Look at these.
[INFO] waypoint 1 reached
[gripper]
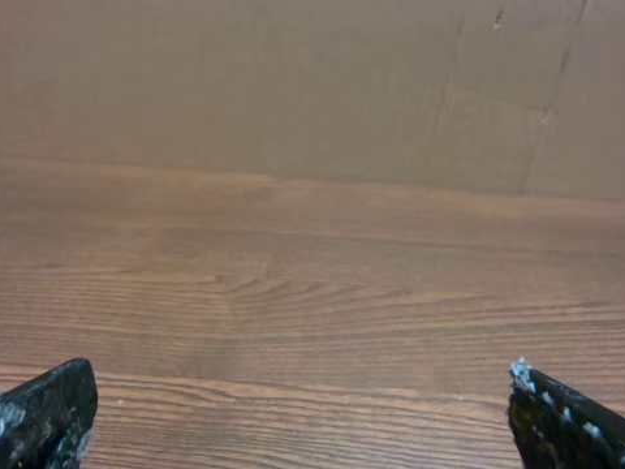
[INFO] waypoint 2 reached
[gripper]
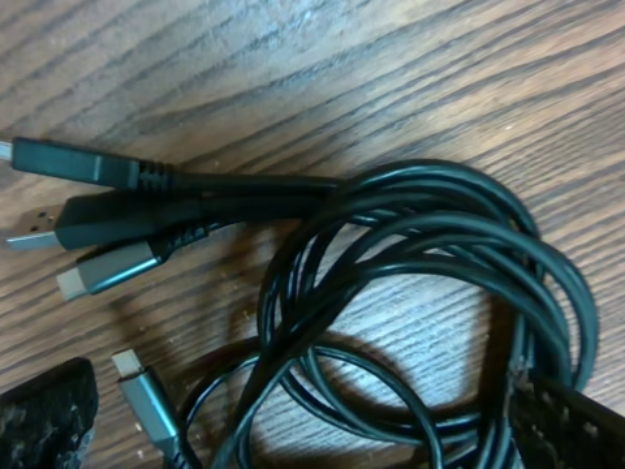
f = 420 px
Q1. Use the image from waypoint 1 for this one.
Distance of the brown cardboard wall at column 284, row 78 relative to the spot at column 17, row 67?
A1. 14.2 inches

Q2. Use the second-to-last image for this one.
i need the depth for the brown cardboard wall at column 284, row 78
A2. 22.1 inches

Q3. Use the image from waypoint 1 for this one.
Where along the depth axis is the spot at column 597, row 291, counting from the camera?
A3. 16.7 inches

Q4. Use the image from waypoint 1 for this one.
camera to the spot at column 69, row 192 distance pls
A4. 21.0 inches

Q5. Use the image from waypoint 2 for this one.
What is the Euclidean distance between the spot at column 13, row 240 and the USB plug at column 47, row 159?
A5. 1.2 inches

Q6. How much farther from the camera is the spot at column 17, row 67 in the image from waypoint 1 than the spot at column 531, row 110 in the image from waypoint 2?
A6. 17.1 inches

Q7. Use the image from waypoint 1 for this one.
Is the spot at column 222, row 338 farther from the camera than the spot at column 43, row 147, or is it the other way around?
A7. the spot at column 43, row 147

